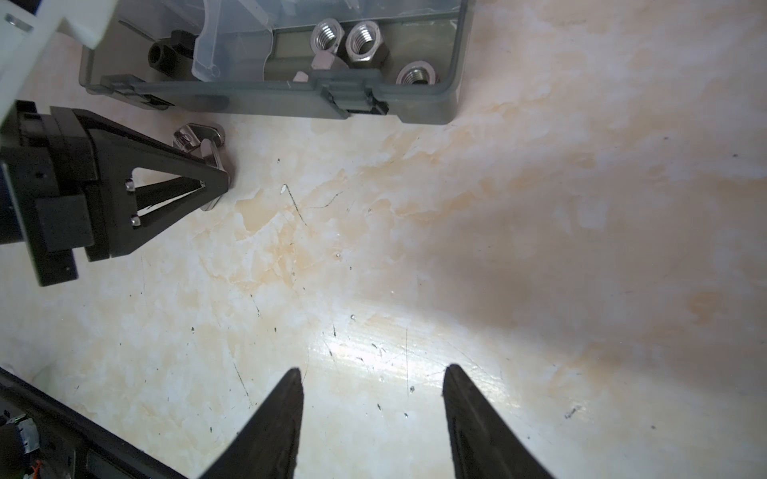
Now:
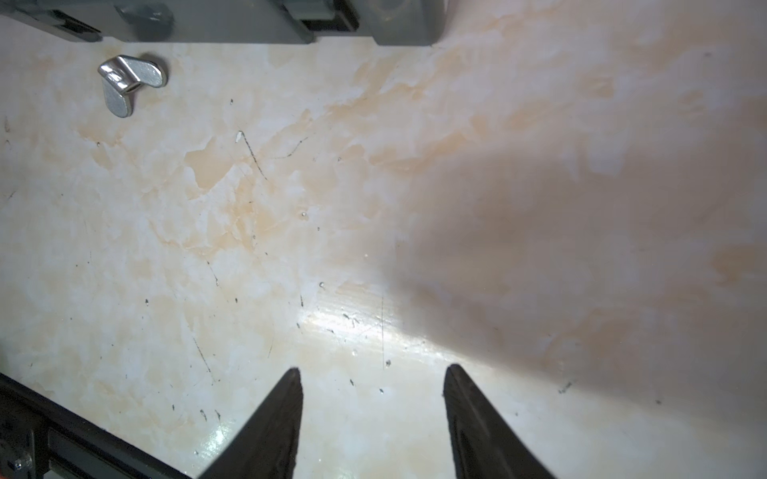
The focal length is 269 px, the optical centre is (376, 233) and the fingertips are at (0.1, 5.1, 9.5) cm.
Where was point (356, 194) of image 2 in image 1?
[384, 240]
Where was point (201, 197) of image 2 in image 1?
[248, 239]
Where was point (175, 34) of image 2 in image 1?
[232, 107]
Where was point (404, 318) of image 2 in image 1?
[426, 348]
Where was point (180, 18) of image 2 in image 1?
[240, 97]
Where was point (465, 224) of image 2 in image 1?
[478, 267]
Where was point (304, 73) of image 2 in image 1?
[341, 140]
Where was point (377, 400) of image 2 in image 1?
[402, 424]
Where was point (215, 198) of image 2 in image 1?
[260, 240]
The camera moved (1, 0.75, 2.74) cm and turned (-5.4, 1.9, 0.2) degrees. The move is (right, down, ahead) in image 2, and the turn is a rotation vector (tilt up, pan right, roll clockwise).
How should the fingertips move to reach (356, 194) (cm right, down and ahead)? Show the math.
In image 1: (384, 240)
Lens distortion: small, but non-square pixels can throw off triangulation
Depth ≈ 14.7 cm
Right of the camera ≈ -1.0 cm
Down from the camera ≈ -2.0 cm
Offset = (right, down, depth) − fingertips = (-1.0, -2.0, 14.7) − (0.1, 5.1, 9.5) = (-1.1, -7.1, 5.2) cm
If I closed now, would that point be between the fingertips? no
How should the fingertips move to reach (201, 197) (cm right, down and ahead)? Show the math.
In image 1: (248, 239)
Lens distortion: small
Corrected for the turn = (248, 239) rotated by (5.4, -1.9, -0.2) degrees = (237, 214)
Shift in x = 237 − 201 = 36 px
Pixels from centre = 237 − 376 = -139 px
Depth = (focal length × move right − pixels from centre × move ahead) ÷ shift = (269 × 1 − (-139) × 2.74) ÷ 36 = (269 − (-380.86)) ÷ 36 = 649.86 ÷ 36 = 18.1 cm
Right of the camera ≈ -11.7 cm
Down from the camera ≈ -2.2 cm
Offset = (right, down, depth) − fingertips = (-11.7, -2.2, 18.1) − (0.1, 5.1, 9.5) = (-11.8, -7.3, 8.6) cm
If I closed now, would that point be between the fingertips? no
